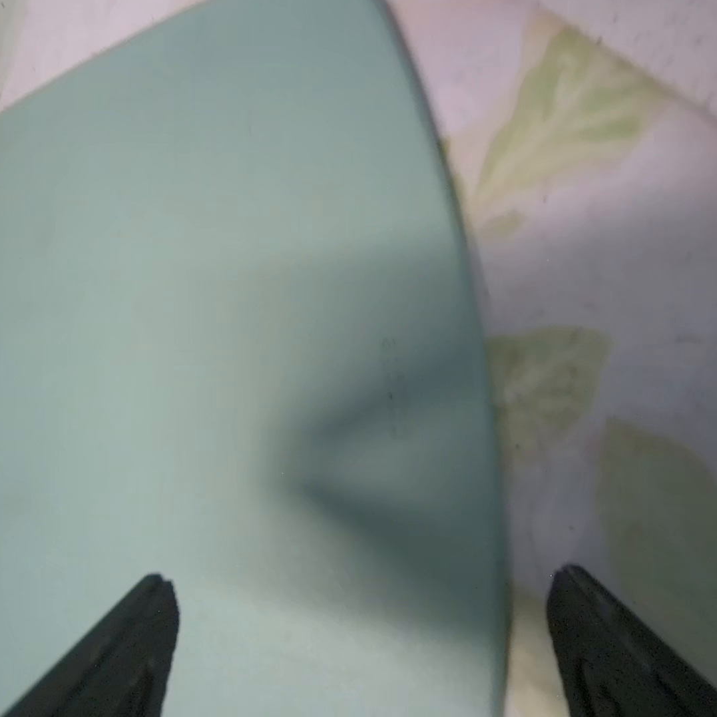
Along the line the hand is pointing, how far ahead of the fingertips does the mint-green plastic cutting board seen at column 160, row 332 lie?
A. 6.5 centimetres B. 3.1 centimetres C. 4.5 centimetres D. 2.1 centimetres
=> A
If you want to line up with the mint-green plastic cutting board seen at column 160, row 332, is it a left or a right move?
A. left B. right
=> A
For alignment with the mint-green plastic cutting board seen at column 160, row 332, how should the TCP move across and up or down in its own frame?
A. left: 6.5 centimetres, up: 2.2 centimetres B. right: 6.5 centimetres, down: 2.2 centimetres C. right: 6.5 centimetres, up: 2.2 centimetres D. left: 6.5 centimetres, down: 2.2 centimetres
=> A
